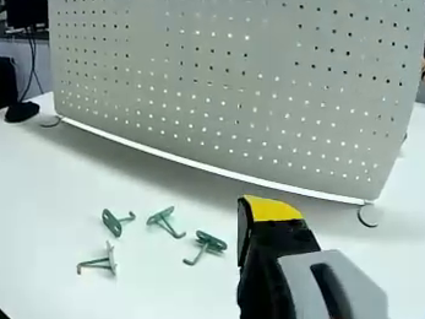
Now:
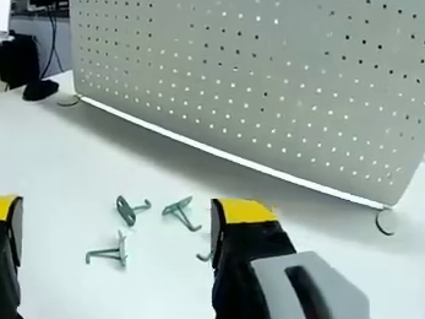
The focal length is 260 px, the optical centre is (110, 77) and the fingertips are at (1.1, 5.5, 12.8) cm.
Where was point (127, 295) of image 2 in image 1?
[119, 303]
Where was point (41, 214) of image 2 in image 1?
[26, 228]
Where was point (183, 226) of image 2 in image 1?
[167, 234]
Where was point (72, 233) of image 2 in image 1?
[61, 247]
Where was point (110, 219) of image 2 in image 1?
[97, 231]
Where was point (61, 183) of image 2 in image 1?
[47, 200]
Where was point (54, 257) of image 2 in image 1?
[46, 270]
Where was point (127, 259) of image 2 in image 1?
[117, 268]
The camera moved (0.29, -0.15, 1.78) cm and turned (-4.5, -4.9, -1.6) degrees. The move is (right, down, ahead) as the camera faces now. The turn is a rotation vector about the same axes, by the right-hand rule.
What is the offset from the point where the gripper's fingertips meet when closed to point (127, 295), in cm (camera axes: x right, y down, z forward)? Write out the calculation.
In image 1: (119, 303)
Lens distortion: too large to triangulate
Depth ≈ 18.4 cm
Right of the camera ≈ 1.7 cm
Down from the camera ≈ 20.9 cm
From the fingertips = (right, down, depth) − fingertips = (1.7, 20.9, 18.4) − (1.1, 5.5, 12.8) = (0.6, 15.4, 5.6) cm
Between the fingers? no
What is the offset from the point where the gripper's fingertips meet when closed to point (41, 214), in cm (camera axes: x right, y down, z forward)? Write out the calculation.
In image 1: (26, 228)
Lens distortion: too large to triangulate
Depth ≈ 28.8 cm
Right of the camera ≈ -8.8 cm
Down from the camera ≈ 17.3 cm
From the fingertips = (right, down, depth) − fingertips = (-8.8, 17.3, 28.8) − (1.1, 5.5, 12.8) = (-9.9, 11.8, 16.0) cm
Between the fingers? no
